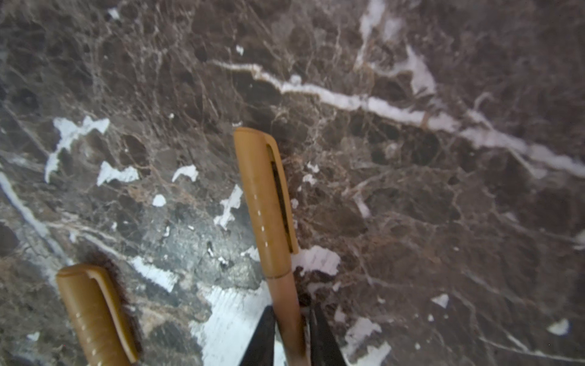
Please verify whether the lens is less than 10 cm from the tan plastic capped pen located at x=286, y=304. yes
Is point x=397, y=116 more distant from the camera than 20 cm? no
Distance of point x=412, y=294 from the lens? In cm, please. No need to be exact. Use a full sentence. The range from the camera to point x=412, y=294 is 9 cm.
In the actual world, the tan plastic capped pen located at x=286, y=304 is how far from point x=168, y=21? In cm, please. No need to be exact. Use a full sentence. Measured point to point, the tan plastic capped pen located at x=286, y=304 and point x=168, y=21 are 12 cm apart.
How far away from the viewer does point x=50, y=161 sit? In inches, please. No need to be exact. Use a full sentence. The depth of point x=50, y=161 is 4 in.
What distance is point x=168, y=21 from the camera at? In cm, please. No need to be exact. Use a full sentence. From the viewpoint of this photo, point x=168, y=21 is 9 cm away.
